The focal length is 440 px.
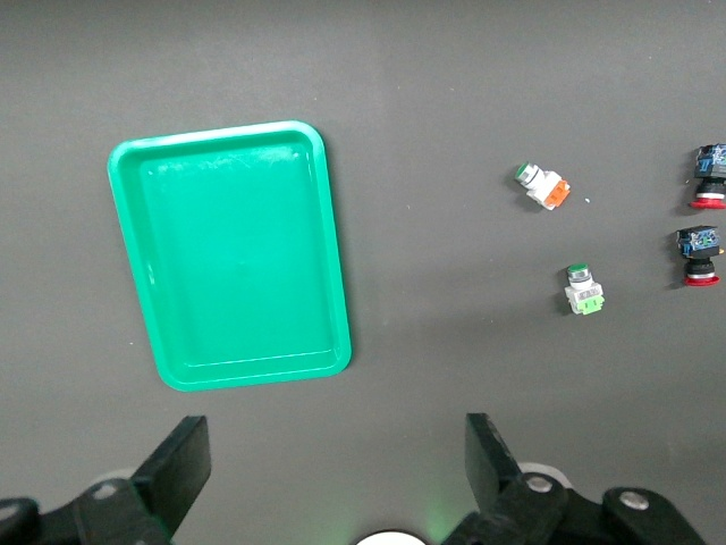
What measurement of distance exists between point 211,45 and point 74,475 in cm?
64.8

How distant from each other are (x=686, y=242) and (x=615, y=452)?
33.0 centimetres

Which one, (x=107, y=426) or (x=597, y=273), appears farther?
(x=107, y=426)

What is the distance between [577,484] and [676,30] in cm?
64.0

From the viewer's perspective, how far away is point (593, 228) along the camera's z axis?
582 millimetres

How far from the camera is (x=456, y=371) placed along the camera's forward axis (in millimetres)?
629

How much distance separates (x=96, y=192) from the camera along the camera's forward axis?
22.08 inches

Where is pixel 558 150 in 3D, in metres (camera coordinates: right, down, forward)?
(0.245, -0.162, 0.557)

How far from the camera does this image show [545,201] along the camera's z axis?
0.55m

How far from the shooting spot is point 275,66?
0.53 m

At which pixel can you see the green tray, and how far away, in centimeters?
(328, 228), 54.7 centimeters

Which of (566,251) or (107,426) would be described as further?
(107,426)

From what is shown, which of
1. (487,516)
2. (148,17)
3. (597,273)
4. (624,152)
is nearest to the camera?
(487,516)

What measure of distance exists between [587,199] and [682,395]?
13.29 inches

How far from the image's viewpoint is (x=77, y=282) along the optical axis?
58.9cm

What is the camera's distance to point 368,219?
0.57 m

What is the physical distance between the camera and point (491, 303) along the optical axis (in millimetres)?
605

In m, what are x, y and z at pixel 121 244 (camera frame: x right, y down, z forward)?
(-0.323, -0.043, 0.578)
